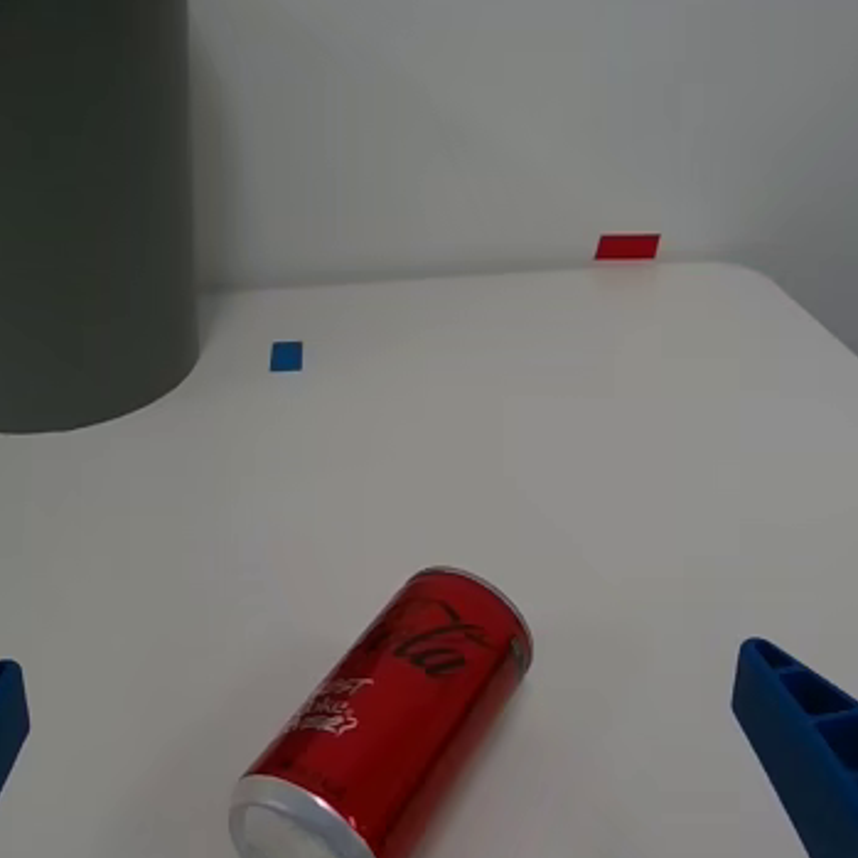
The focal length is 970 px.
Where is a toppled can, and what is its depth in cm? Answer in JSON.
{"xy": [389, 741], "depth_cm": 27.3}
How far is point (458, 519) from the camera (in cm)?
44.1
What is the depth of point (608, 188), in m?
0.663
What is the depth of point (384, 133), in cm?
63.0
